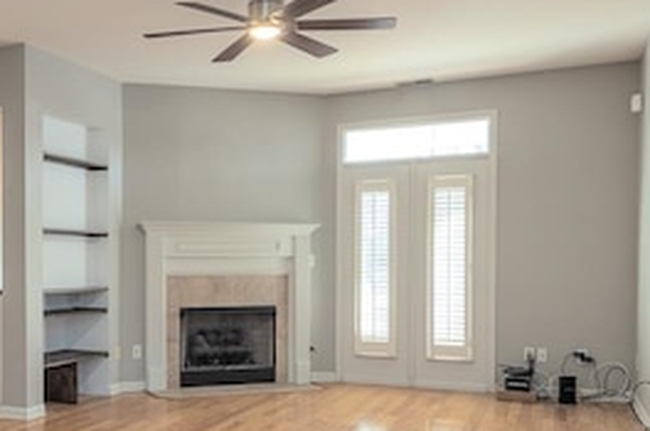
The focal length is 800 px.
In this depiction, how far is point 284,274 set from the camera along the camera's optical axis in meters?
7.77

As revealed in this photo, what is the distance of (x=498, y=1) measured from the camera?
5.72m

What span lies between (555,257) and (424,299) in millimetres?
1165

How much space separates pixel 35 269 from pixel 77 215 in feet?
4.19

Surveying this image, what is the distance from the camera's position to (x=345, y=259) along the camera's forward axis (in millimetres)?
8098

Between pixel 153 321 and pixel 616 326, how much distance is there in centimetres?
402

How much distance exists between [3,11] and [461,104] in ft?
14.3

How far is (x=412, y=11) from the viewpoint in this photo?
19.0 feet

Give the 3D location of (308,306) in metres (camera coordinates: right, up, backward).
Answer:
(-0.18, -0.89, -7.81)

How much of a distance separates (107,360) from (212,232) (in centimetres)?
155

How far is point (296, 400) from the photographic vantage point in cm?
692

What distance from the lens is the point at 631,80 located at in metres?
7.63

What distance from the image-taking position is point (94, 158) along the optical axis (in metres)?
7.20

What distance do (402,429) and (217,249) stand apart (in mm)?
2584

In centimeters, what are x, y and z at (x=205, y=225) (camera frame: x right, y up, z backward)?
(-112, -9, -739)

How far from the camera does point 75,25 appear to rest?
559 centimetres

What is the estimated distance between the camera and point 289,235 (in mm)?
7783

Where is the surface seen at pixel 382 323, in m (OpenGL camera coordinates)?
(0.53, -1.07, -8.00)
